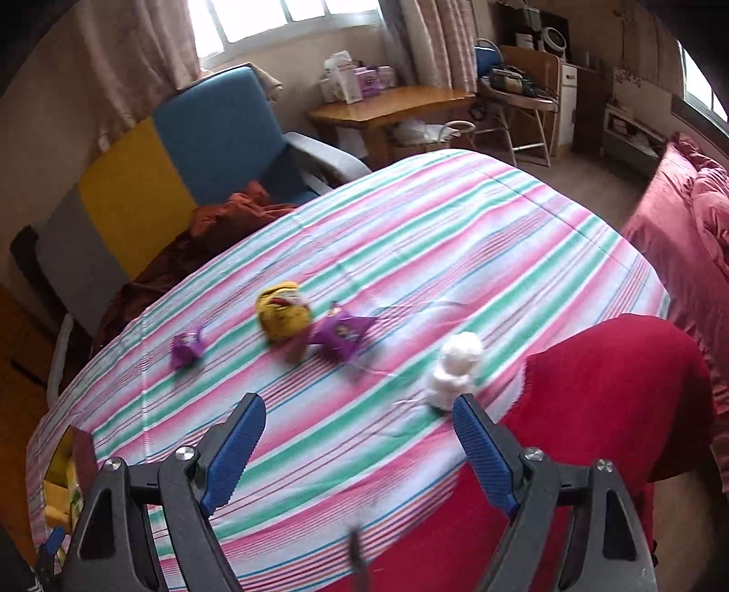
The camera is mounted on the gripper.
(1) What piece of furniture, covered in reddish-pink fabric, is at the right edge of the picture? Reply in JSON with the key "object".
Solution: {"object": "bed"}
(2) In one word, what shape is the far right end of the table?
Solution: Rounded
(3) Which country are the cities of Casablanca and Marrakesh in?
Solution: Casablanca and Marrakesh are in Morocco.
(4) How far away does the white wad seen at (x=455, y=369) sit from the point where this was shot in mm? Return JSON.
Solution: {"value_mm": 225}
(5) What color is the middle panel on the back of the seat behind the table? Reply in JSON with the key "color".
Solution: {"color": "yellow"}
